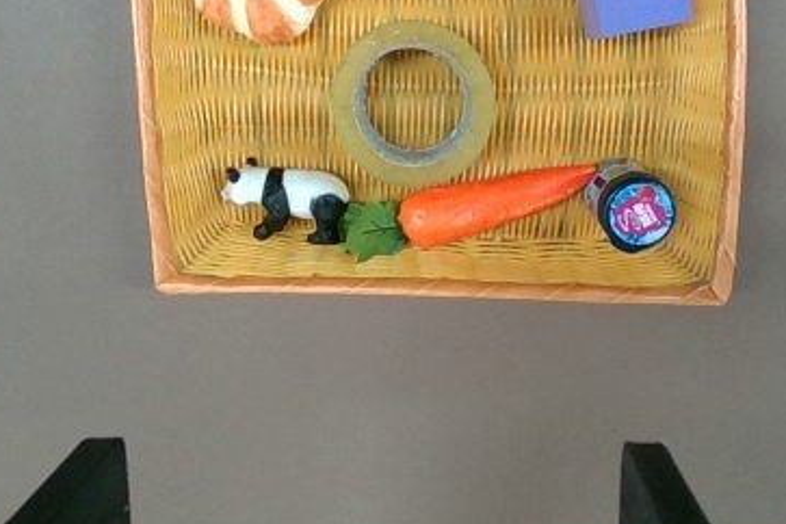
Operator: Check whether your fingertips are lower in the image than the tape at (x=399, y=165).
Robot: yes
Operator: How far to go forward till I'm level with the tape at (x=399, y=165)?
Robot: 0.423 m
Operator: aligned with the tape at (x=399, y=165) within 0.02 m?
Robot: no
